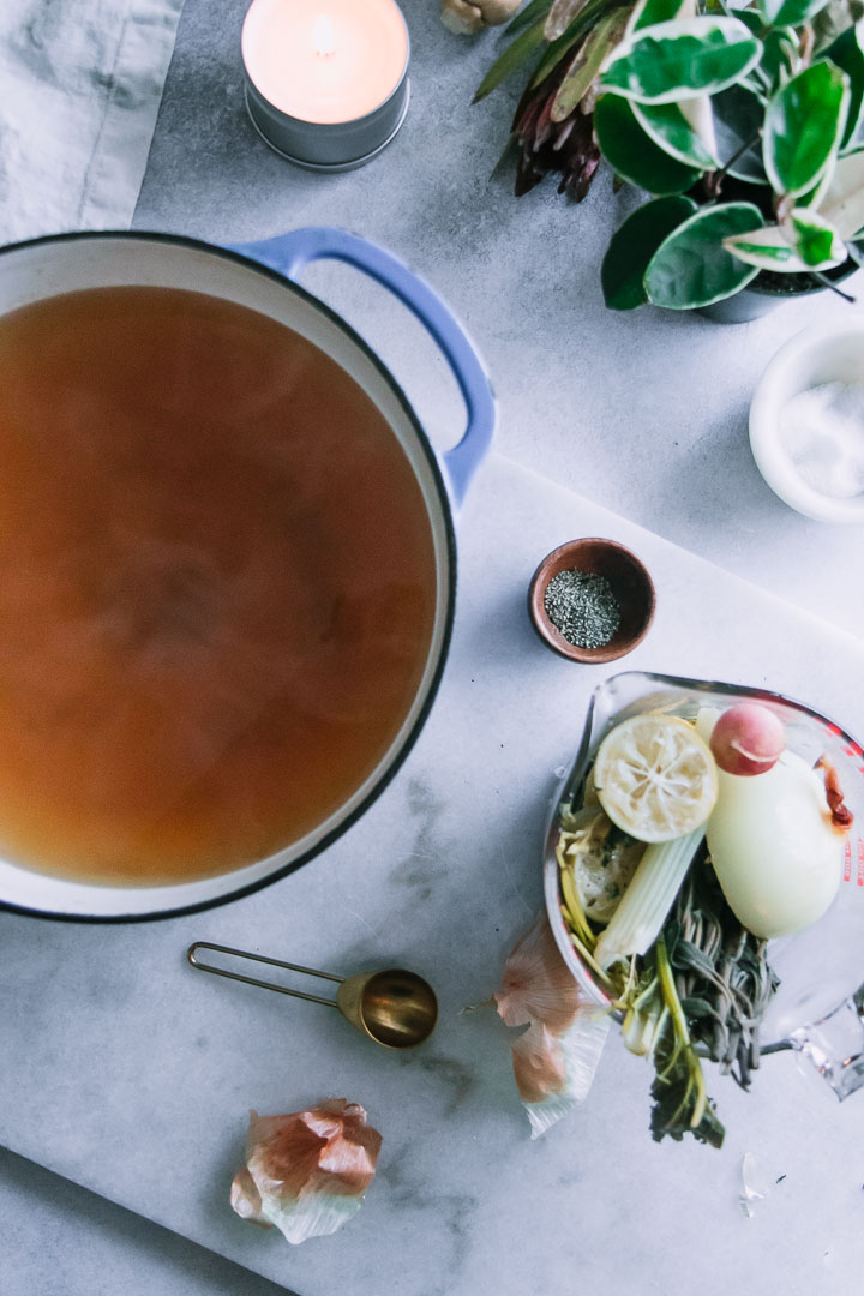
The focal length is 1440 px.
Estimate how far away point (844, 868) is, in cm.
58.5
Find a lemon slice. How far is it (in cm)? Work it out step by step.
Position in the image: (655, 778)
Opposite edges: (622, 723), (689, 831)
Size in pixels = sqrt((689 - 622)^2 + (831 - 723)^2) = 127 px
Actual size ≈ 4.9 cm
Depth = focal length * actual size / size in pixels = 1440 * 4.9 / 127 = 55.6 cm
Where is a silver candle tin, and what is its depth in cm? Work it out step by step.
Position in the image: (330, 133)
Opposite edges: (259, 133), (403, 120)
Size in pixels = sqrt((403 - 259)^2 + (133 - 120)^2) = 145 px
Actual size ≈ 6.5 cm
Depth = focal length * actual size / size in pixels = 1440 * 6.5 / 145 = 64.6 cm
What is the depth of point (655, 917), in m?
0.559
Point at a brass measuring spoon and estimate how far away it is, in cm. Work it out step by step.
Position in the image: (355, 995)
Opposite edges: (186, 952), (436, 1019)
Size in pixels = sqrt((436 - 186)^2 + (1019 - 952)^2) = 259 px
Actual size ≈ 11.3 cm
Depth = focal length * actual size / size in pixels = 1440 * 11.3 / 259 = 62.8 cm
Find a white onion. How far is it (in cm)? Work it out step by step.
Position in the image: (775, 846)
Opposite edges: (783, 935), (784, 751)
Size in pixels = sqrt((784 - 783)^2 + (935 - 751)^2) = 184 px
Actual size ≈ 7.1 cm
Depth = focal length * actual size / size in pixels = 1440 * 7.1 / 184 = 55.6 cm
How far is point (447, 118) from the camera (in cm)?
67.6
